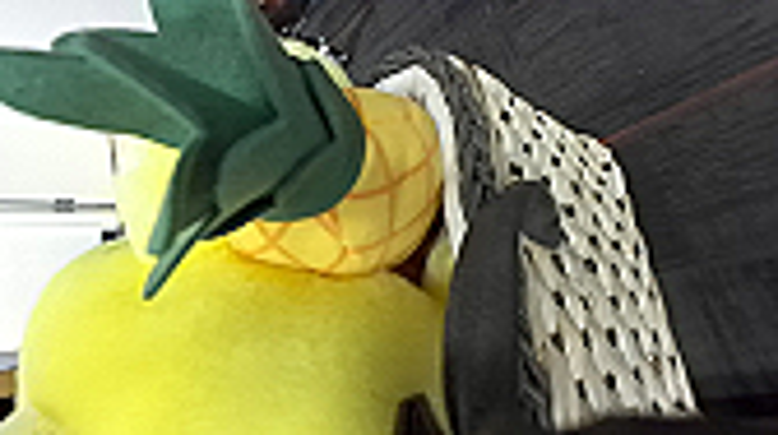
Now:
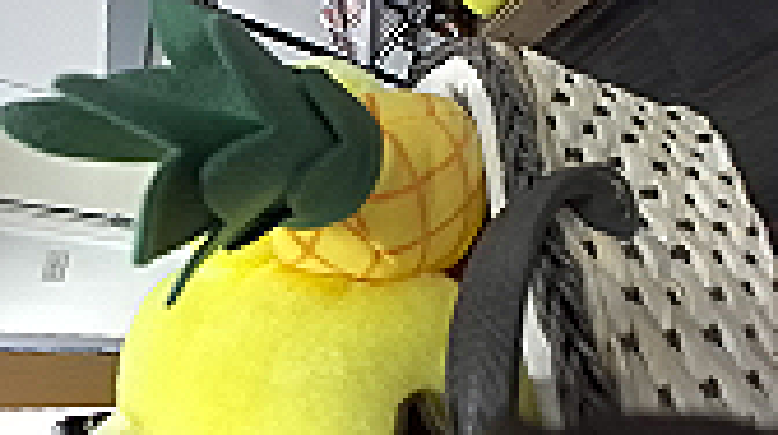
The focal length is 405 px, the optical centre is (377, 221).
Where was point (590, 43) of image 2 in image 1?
out of view
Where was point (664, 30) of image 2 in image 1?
out of view
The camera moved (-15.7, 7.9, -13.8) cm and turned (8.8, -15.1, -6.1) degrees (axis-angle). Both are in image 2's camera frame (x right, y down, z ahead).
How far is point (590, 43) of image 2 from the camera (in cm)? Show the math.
Same point in image 1: out of view, so can't triangulate
Depth ≈ 111.2 cm
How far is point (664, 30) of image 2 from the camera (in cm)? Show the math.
Same point in image 1: out of view, so can't triangulate
Depth ≈ 94.5 cm
